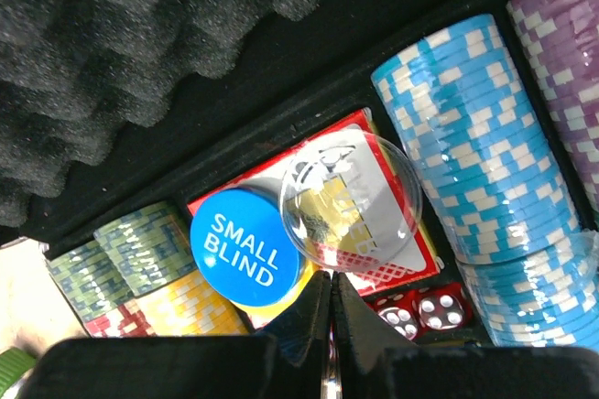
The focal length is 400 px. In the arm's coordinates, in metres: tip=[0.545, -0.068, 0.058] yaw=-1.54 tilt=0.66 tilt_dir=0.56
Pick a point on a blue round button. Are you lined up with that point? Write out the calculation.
Blue round button: pixel (246, 254)
Going straight down, the gripper lands at: (331, 284)
Gap right in the image ≈ -0.035 m
Gap up in the image ≈ 0.008 m
Image right, in the arm's axes = (cos(yaw), sin(yaw)) = (cos(-1.54), sin(-1.54)) = (0.031, -1.000)
Image up, in the arm's axes = (-sin(yaw), cos(yaw)) = (1.000, 0.031)
Move = gap right × image right + gap up × image up = -0.035 × (0.031, -1.000) + 0.008 × (1.000, 0.031) = (0.007, 0.035) m
Target = tip + move = (0.545, -0.068) + (0.007, 0.035) = (0.552, -0.033) m
Distance to move = √(0.007² + 0.035²) = 0.036 m
Lined up (within 0.02 m)? 0.036 ≥ 0.02, so no
